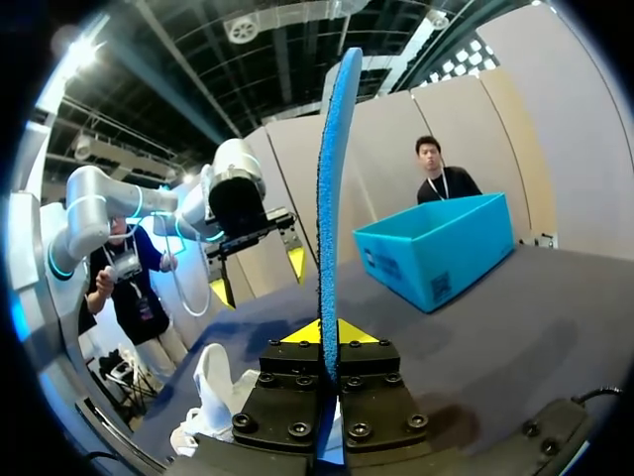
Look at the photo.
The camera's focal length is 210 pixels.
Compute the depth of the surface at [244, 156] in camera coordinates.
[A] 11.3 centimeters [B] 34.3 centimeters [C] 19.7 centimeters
[B]

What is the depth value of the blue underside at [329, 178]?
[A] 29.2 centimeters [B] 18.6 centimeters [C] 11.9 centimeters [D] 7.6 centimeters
[D]

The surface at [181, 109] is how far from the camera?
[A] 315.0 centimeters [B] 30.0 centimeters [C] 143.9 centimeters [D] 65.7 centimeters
[A]

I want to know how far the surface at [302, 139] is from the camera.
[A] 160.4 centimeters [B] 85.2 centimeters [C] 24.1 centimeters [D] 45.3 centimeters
[A]

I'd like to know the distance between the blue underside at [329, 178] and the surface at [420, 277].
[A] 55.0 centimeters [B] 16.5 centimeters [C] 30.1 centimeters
[C]

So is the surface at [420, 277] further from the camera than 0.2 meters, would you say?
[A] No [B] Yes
[B]

